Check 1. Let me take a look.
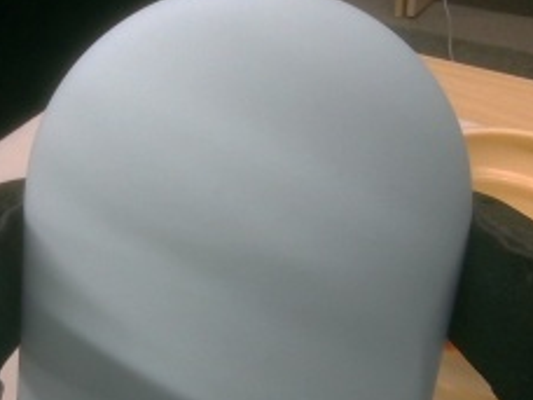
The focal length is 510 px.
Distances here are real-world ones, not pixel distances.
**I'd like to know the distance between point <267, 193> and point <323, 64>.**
2 cm

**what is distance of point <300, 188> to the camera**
8 cm

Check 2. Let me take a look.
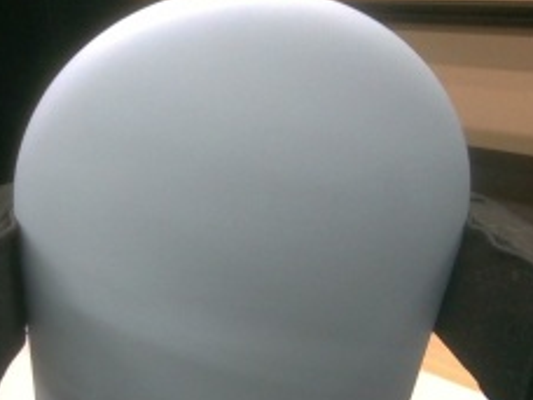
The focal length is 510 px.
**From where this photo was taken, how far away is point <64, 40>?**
135 cm

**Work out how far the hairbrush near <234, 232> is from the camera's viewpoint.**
8 cm

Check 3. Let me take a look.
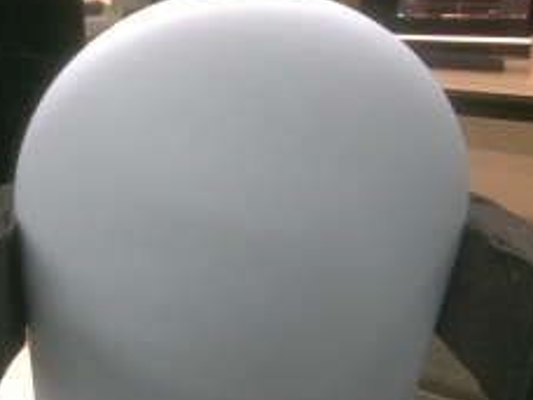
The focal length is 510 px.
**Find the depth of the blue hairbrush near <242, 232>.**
8 cm

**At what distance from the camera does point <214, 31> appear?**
7 cm

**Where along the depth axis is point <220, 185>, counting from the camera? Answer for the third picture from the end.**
7 cm

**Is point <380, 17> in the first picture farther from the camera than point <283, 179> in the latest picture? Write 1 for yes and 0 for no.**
1

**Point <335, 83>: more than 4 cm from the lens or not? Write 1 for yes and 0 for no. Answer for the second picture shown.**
1

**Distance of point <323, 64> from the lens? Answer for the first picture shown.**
8 cm

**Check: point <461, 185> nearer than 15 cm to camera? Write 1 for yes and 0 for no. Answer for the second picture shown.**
1

